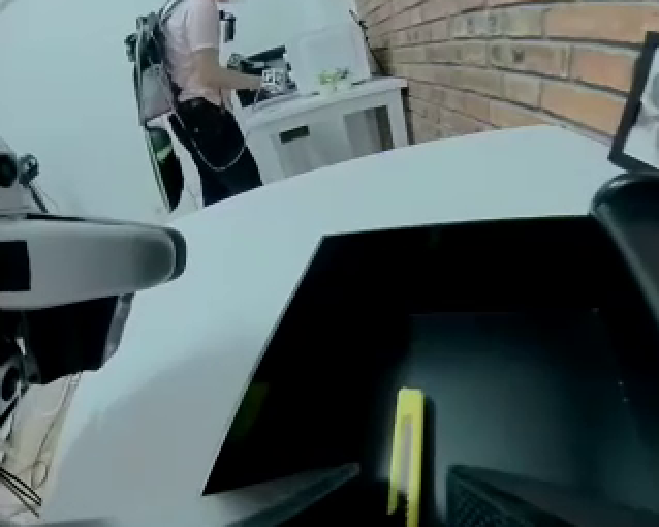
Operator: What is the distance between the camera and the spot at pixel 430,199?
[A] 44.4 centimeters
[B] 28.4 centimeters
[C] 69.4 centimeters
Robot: [B] 28.4 centimeters
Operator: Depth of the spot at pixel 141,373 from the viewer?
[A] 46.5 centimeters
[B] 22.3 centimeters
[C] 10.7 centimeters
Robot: [B] 22.3 centimeters
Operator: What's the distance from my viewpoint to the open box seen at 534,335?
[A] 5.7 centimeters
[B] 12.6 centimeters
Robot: [B] 12.6 centimeters
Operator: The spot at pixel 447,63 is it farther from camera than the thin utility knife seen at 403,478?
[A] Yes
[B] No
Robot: [A] Yes
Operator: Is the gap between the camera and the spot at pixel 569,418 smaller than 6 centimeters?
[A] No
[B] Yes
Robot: [A] No
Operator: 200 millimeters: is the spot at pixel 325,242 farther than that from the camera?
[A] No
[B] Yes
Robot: [A] No
